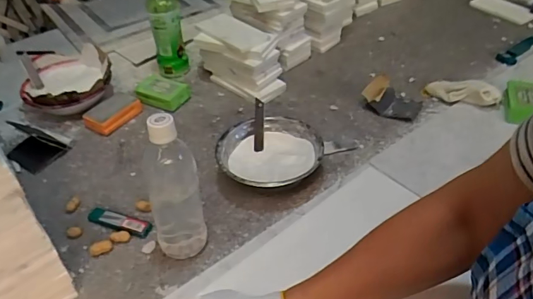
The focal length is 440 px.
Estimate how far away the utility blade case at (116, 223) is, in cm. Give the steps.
Opposite edges: (90, 211), (150, 231)
Real size ≈ 9.2 cm
Size in the image = √((150 − 90)² + (231 − 211)²) = 63 px
Depth = focal length × real size ÷ size in the image = 440 × 9.2 ÷ 63 = 64.3 cm
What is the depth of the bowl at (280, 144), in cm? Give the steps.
Opposite edges: (215, 150), (324, 150)
Real size ≈ 17.4 cm
Size in the image = 324 − 215 = 109 px
Depth = focal length × real size ÷ size in the image = 440 × 17.4 ÷ 109 = 70.2 cm
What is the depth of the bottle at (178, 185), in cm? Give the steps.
Opposite edges: (160, 111), (185, 259)
Real size ≈ 18.7 cm
Size in the image = √((185 − 160)² + (259 − 111)²) = 150 px
Depth = focal length × real size ÷ size in the image = 440 × 18.7 ÷ 150 = 54.9 cm
